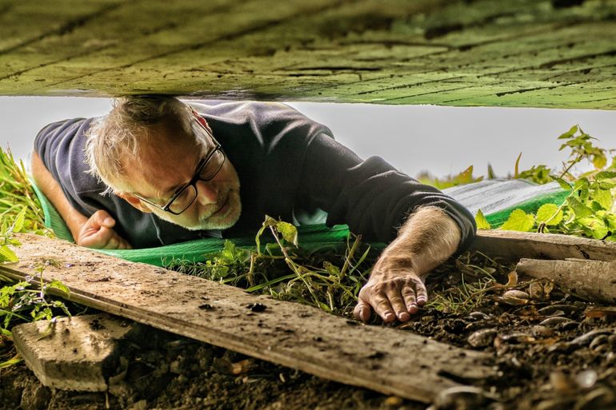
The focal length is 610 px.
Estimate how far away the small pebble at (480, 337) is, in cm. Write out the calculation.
Edge pixels: (467, 338), (497, 335)
Actual size ≈ 7.7 cm
Apparent size = √((497 − 467)² + (338 − 335)²) = 30 px
Distance = focal length × actual size / apparent size = 610 × 7.7 / 30 = 156.6 cm
